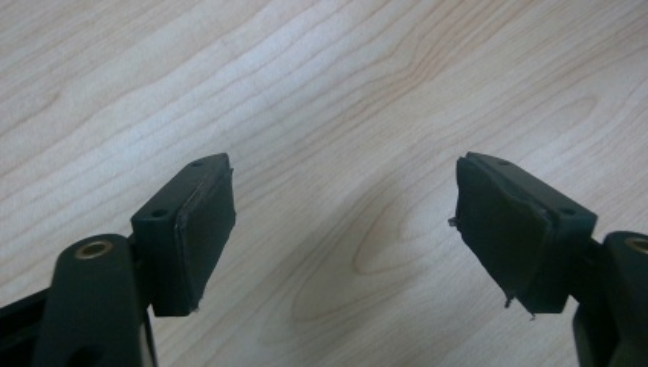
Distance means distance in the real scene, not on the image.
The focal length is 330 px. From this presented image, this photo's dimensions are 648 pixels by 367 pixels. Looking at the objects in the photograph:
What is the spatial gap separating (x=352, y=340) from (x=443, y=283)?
4.2cm

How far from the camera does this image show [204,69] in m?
0.140

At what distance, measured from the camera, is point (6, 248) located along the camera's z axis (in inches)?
5.09

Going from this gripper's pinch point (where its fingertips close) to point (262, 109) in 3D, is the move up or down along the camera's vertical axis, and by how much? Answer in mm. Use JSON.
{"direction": "up", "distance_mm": 33}

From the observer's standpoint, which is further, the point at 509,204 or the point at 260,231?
the point at 260,231

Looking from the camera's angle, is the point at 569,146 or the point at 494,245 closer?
the point at 494,245

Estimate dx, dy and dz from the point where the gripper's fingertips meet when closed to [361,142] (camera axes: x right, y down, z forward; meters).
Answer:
(0.006, -0.019, 0.026)

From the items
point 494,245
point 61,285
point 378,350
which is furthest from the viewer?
point 378,350

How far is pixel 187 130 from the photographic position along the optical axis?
5.39 inches

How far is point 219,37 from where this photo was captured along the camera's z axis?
142 mm

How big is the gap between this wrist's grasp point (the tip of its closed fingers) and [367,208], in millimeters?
26

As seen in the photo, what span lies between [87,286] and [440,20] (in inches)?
6.17

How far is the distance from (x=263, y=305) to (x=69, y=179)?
0.093 meters

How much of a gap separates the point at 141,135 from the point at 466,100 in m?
0.138

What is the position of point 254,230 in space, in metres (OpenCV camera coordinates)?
(-0.028, 0.018, 0.133)

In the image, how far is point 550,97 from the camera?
0.468ft

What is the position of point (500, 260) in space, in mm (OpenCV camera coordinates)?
(45, 20, 85)

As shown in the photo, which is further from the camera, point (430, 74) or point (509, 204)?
point (430, 74)

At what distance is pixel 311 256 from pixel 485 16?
130mm

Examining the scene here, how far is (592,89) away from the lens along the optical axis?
0.471 ft

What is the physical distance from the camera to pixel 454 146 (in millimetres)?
139

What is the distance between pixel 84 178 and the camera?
13.3 centimetres

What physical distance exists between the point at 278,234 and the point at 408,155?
62 mm

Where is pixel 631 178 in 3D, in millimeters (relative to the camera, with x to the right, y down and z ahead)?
(130, -2, 139)

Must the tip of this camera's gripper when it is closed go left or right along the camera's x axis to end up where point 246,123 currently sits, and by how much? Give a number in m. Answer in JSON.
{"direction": "left", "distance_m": 0.042}

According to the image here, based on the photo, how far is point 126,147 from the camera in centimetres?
13.5

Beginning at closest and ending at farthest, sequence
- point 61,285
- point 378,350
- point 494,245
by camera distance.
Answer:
1. point 61,285
2. point 494,245
3. point 378,350
